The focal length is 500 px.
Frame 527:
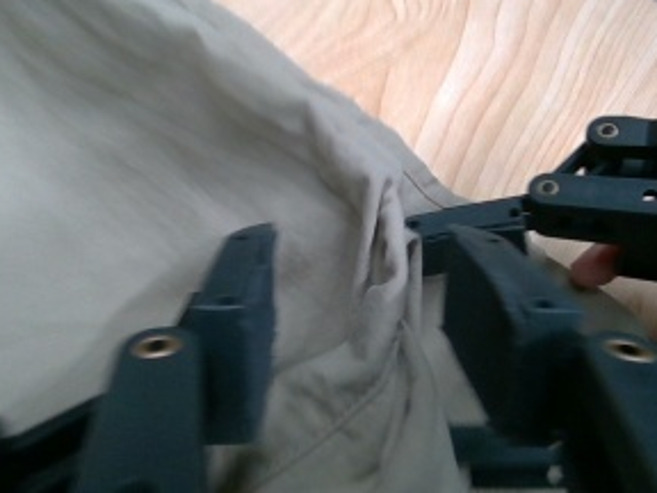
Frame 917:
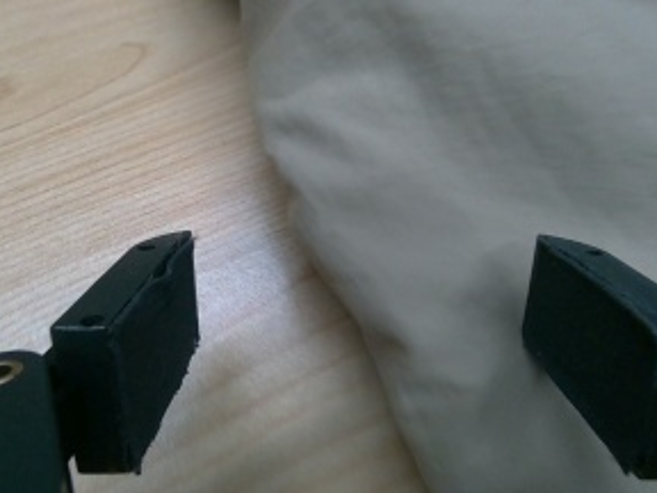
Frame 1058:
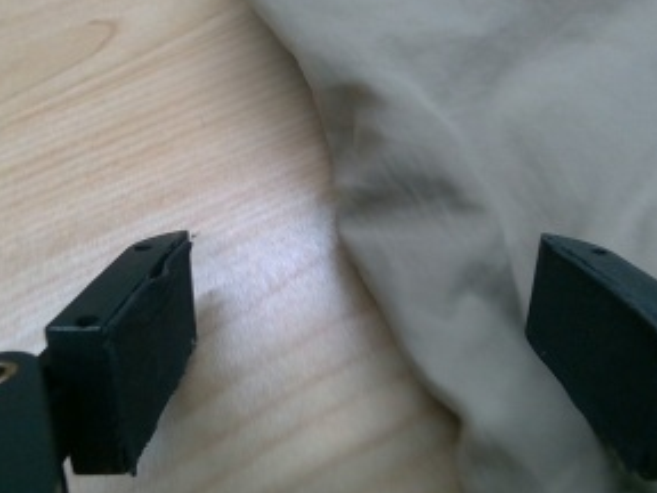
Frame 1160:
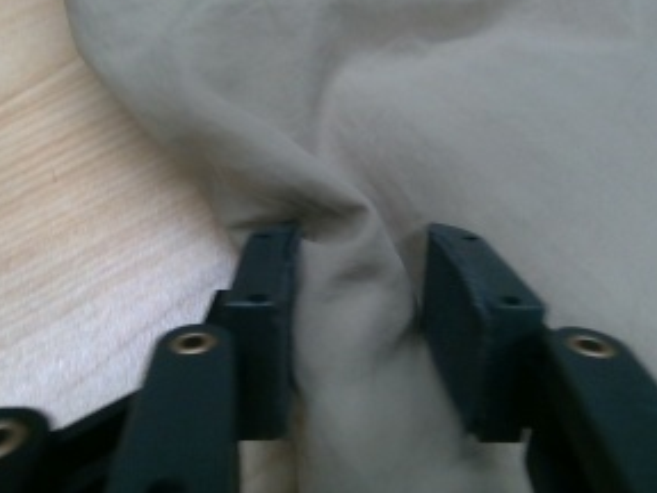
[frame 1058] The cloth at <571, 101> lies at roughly 12.9 centimeters from the camera.
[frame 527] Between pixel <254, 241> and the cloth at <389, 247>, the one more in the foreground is pixel <254, 241>.
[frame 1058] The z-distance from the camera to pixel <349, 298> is 10.8 centimeters.
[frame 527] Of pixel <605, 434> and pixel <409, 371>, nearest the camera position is pixel <605, 434>.
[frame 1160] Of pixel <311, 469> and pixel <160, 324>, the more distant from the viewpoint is pixel <160, 324>.
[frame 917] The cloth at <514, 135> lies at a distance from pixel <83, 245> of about 11.3 centimeters.
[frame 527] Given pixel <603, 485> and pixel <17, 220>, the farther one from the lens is pixel <17, 220>.
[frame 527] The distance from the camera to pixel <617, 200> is 12.4 centimeters.
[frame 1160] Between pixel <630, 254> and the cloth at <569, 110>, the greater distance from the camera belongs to the cloth at <569, 110>.
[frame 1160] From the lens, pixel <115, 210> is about 12.0 centimeters away.
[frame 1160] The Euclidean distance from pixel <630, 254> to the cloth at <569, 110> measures 4.1 centimeters.
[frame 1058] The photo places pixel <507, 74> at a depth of 12.5 centimeters.
